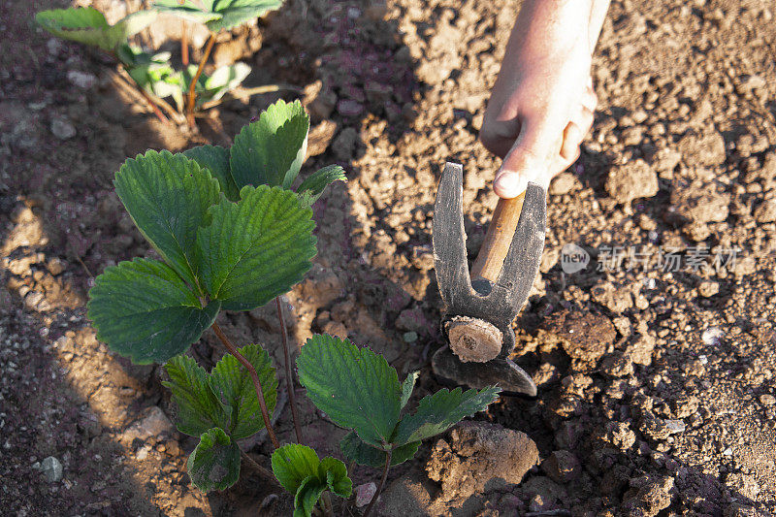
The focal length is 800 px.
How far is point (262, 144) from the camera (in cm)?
57.4
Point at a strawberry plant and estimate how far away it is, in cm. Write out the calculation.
Position in the image: (244, 270)
Edges: (151, 150), (367, 514)
Apparent size = √((367 − 151)² + (514 − 150)²) = 423 px
True size ≈ 27.2 cm
Distance from the camera = focal length × true size ÷ apparent size = 800 × 27.2 ÷ 423 = 51.4 cm
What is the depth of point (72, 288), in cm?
70.9
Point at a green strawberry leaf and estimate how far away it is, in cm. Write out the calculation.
Position in the image: (168, 204)
Edges: (147, 151), (196, 284)
Apparent size = √((196 − 147)² + (284 − 151)²) = 142 px
True size ≈ 9.0 cm
Distance from the camera = focal length × true size ÷ apparent size = 800 × 9.0 ÷ 142 = 50.7 cm
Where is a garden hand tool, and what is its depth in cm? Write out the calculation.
Position in the image: (486, 284)
Edges: (461, 168), (480, 387)
Apparent size = √((480 − 461)² + (387 − 168)²) = 220 px
True size ≈ 17.6 cm
Distance from the camera = focal length × true size ÷ apparent size = 800 × 17.6 ÷ 220 = 64.0 cm
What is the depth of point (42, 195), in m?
0.766
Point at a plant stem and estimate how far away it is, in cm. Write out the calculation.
Position in the image: (288, 371)
Edges: (278, 296), (298, 441)
Apparent size = √((298 − 278)² + (441 − 296)²) = 146 px
True size ≈ 11.4 cm
Distance from the camera = focal length × true size ÷ apparent size = 800 × 11.4 ÷ 146 = 62.5 cm
